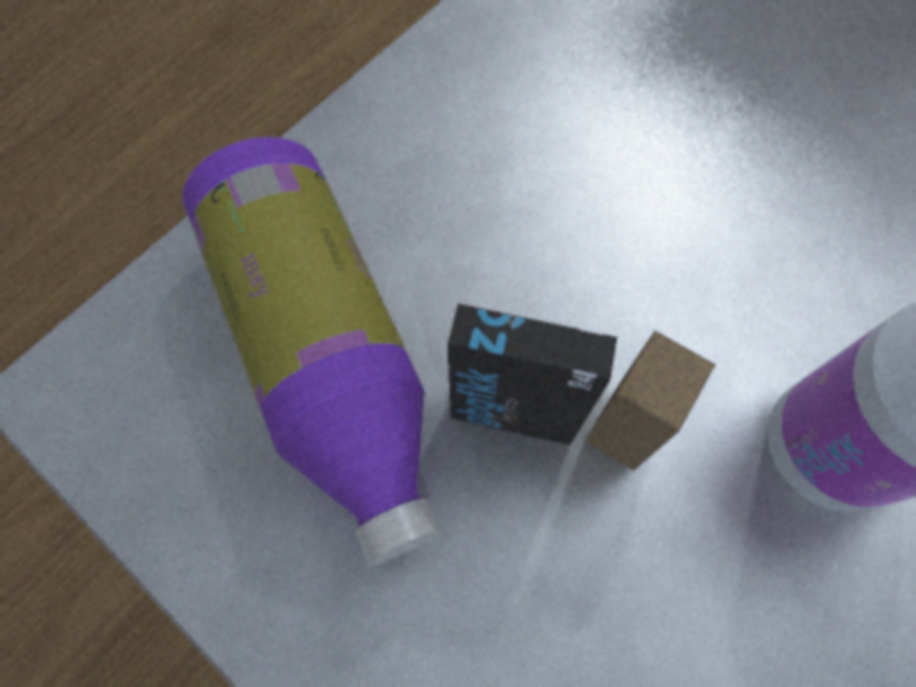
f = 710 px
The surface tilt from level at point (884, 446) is 90°.
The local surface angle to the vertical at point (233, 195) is 75°.
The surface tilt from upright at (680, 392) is 90°.
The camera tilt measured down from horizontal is 68°.
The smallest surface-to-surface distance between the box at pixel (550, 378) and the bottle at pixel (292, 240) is 0.01 metres.
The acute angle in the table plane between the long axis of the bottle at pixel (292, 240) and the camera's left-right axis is 65°.
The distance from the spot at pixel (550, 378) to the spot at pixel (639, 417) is 0.04 metres.
